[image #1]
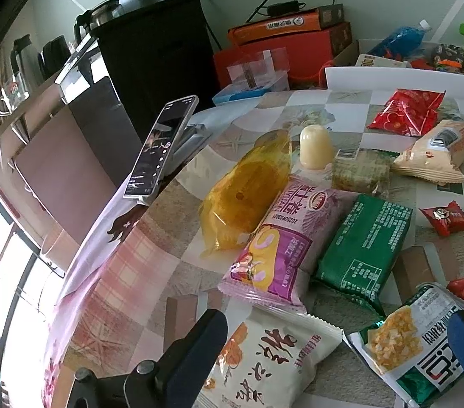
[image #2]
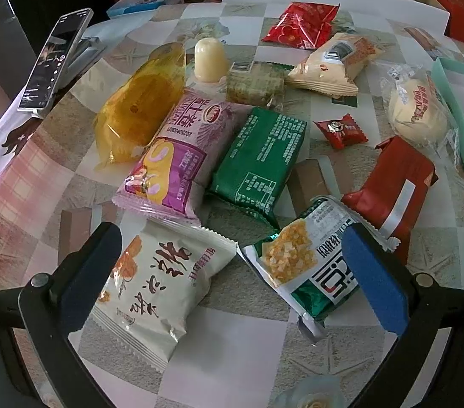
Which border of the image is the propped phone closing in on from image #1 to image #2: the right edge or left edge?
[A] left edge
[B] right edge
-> [A]
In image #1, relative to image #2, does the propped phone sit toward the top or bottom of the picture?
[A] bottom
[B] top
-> [A]
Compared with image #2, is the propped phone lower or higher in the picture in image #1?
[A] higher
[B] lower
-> [B]
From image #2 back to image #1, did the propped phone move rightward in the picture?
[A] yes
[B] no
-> [A]
